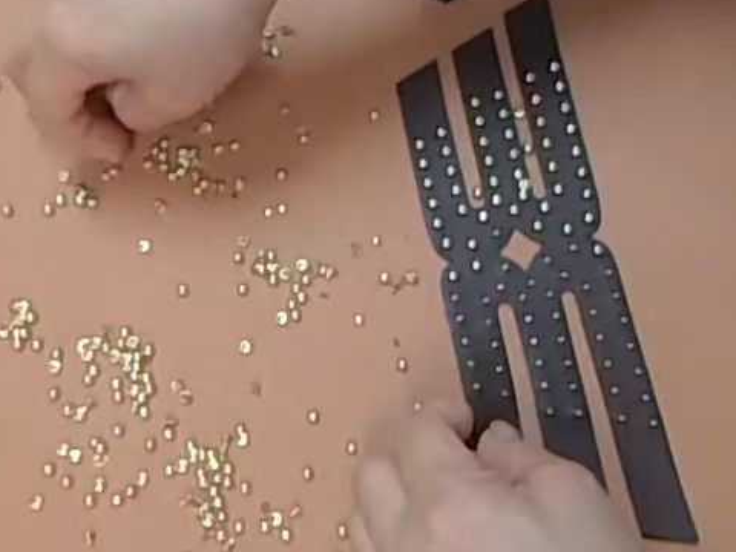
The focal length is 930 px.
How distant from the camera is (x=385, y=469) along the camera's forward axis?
1.010 ft

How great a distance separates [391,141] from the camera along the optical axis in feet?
1.258

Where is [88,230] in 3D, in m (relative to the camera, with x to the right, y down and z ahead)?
(-0.113, -0.018, 0.377)

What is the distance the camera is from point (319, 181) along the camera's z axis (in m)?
0.381

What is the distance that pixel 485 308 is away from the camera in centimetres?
35.8

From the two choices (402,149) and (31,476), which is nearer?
(31,476)

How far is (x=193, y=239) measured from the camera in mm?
375

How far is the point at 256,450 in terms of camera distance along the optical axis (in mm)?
347

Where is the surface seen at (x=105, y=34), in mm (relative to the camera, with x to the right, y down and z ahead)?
(-89, -82, 317)

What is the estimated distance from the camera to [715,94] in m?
0.373

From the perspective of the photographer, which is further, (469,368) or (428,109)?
(428,109)

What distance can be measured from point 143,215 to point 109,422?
0.274 ft

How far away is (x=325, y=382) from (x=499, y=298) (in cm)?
7.4

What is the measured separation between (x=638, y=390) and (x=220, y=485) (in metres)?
0.158

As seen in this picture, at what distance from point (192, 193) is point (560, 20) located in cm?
17.1

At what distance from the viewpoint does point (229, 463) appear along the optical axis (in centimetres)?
34.6

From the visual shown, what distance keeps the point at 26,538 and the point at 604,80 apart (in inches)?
11.28

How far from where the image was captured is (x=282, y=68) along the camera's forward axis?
0.395m

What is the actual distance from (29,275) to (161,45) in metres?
0.114

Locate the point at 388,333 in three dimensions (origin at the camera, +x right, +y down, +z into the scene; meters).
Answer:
(0.008, 0.022, 0.360)
